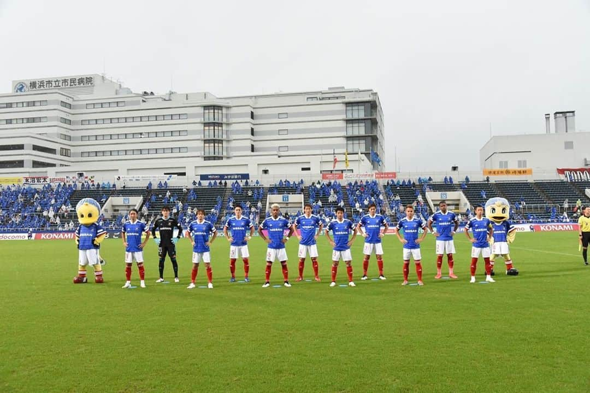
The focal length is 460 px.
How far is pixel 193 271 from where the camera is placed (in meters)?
12.9

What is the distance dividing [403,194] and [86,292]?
44.0m

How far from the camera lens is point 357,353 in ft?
21.1

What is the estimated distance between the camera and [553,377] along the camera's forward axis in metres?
5.44

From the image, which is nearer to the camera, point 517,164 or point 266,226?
point 266,226

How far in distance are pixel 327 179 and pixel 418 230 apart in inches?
1674

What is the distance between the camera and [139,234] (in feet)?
44.0

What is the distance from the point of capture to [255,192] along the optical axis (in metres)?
52.3

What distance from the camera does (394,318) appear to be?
333 inches

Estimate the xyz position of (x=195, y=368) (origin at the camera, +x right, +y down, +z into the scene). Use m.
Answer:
(-1.27, 2.19, 5.94)

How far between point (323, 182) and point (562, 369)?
49610mm

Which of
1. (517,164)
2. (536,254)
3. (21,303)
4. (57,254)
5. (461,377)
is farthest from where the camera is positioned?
(517,164)

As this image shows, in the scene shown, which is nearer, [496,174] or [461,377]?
[461,377]

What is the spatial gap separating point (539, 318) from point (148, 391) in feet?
22.0

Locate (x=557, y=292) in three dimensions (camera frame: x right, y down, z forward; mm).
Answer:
(6072, 2224, 10750)

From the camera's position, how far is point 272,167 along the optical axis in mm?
66125

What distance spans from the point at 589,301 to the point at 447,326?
4.01m

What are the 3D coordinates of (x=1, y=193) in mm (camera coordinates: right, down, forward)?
(-34258, -382, 54219)

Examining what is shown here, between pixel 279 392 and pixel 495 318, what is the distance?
4870 mm

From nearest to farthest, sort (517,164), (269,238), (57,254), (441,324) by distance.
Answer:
(441,324), (269,238), (57,254), (517,164)

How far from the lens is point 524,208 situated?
45.8 m

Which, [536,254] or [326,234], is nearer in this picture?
[326,234]

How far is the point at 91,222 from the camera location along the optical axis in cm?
1401
